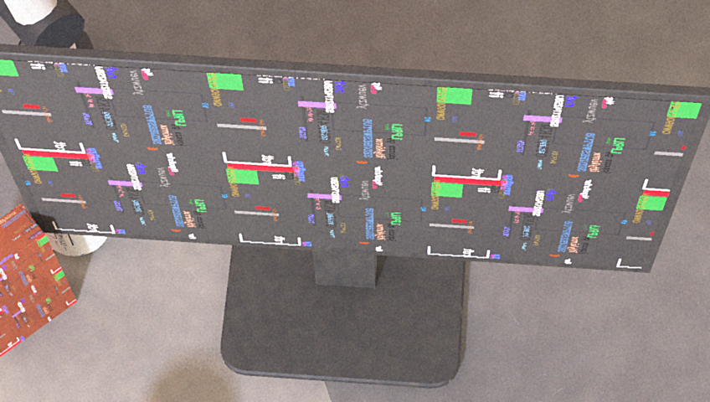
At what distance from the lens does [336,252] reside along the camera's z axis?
1.522m

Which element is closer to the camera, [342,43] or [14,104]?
[14,104]

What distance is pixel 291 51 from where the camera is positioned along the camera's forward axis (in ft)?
5.611

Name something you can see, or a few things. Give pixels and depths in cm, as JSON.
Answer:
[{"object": "monitor", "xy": [347, 188], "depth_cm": 136.8}]

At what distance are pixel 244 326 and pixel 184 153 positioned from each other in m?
0.294

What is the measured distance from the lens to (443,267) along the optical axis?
1.603m

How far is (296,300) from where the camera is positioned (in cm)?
159.2

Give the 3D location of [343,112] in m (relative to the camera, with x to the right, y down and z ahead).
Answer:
(-0.008, -0.064, 1.247)

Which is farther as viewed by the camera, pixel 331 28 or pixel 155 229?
pixel 331 28

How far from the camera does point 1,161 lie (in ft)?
5.468

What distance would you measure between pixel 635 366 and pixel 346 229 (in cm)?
31.8

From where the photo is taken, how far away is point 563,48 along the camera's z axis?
1.706 metres

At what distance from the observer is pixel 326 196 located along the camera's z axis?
1.387m

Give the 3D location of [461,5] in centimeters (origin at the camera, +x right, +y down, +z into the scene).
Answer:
(10.7, -19.7, 172.8)

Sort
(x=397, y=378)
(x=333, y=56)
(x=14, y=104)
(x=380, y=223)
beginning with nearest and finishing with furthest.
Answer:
1. (x=14, y=104)
2. (x=380, y=223)
3. (x=397, y=378)
4. (x=333, y=56)

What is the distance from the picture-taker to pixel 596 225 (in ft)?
4.586

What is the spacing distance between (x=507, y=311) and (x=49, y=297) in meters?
0.421

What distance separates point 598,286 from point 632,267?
0.133m
